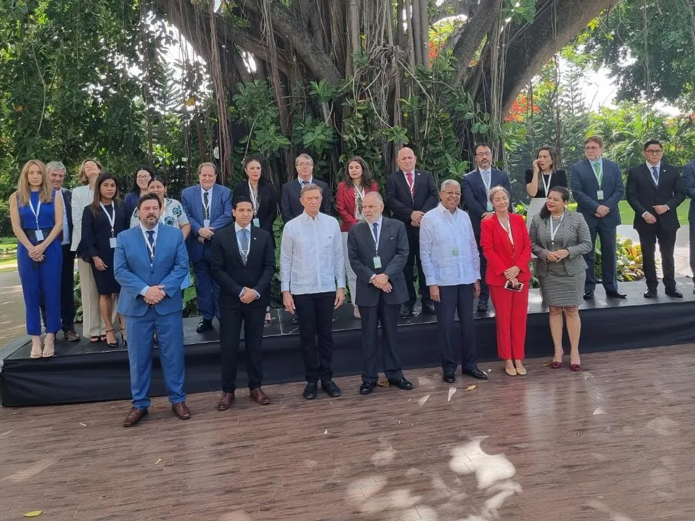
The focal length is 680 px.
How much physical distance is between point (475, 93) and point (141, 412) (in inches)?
191

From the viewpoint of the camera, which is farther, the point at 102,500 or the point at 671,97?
the point at 671,97

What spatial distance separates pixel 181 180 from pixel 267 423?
445 cm

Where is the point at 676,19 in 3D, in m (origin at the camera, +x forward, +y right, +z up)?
(15.97, 7.84, 5.75)

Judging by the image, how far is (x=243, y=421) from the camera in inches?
166

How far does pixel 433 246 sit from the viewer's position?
476cm

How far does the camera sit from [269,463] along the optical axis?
3.49 meters

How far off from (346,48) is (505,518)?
16.9 ft

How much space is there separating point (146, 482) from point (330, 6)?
508 centimetres

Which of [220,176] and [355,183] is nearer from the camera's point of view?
[355,183]

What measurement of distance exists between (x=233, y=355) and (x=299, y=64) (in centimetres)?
363

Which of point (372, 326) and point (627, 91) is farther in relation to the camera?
point (627, 91)

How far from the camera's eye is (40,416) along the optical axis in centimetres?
464

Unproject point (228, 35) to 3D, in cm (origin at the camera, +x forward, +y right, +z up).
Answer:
(690, -120, 228)

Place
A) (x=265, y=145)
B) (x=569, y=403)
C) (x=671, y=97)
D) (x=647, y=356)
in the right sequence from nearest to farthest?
(x=569, y=403)
(x=647, y=356)
(x=265, y=145)
(x=671, y=97)

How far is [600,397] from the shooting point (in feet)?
13.9

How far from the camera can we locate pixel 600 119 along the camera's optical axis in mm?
23600

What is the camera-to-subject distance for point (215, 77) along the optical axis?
6490 millimetres

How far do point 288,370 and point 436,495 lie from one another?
2.29m

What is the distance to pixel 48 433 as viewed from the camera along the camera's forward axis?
14.0 feet

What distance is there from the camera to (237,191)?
537 centimetres

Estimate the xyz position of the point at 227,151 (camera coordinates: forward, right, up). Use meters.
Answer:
(6.73, -1.19, 1.07)

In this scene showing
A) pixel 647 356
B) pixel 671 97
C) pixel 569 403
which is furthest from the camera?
pixel 671 97
